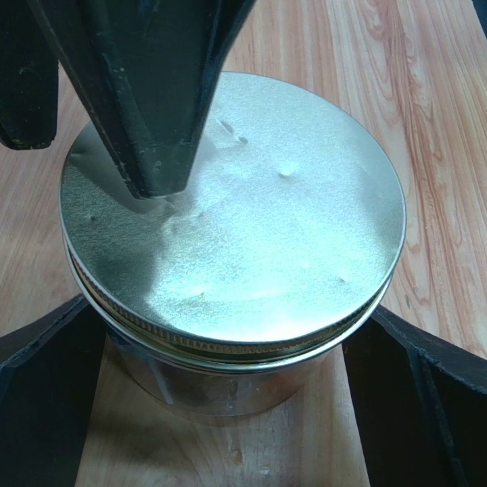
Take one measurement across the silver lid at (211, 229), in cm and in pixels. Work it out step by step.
True size ≈ 7.7 cm
Endpoints: (90, 277), (389, 161)
Size in pixels = √((389 - 90)² + (277 - 161)²) = 321 px
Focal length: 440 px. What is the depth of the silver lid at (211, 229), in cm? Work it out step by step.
Depth = focal length × true size / size in pixels = 440 × 7.7 / 321 = 10.6 cm
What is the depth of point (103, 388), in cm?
14.3
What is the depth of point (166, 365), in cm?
9.7
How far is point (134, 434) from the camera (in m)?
0.137
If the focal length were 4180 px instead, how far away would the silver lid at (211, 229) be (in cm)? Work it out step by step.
Depth = focal length × true size / size in pixels = 4180 × 7.7 / 321 = 100.3 cm
